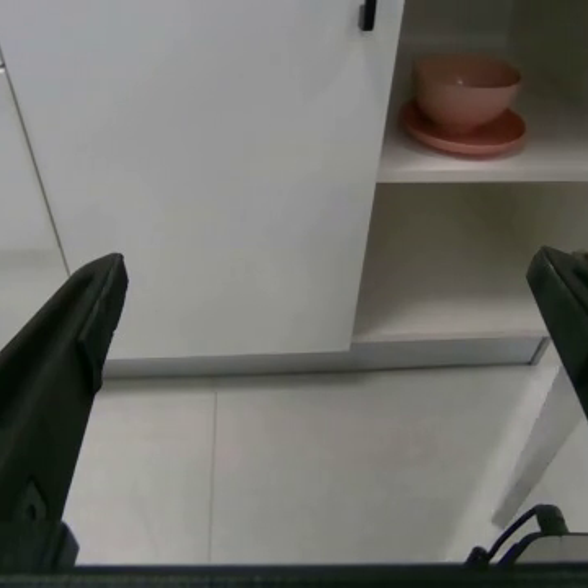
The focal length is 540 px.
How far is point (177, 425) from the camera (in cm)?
84.1
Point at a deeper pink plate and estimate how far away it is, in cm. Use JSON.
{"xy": [494, 139], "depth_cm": 69.8}
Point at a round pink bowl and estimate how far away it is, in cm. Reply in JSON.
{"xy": [471, 72], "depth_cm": 76.4}
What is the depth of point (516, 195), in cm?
99.7
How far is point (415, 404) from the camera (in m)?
0.89
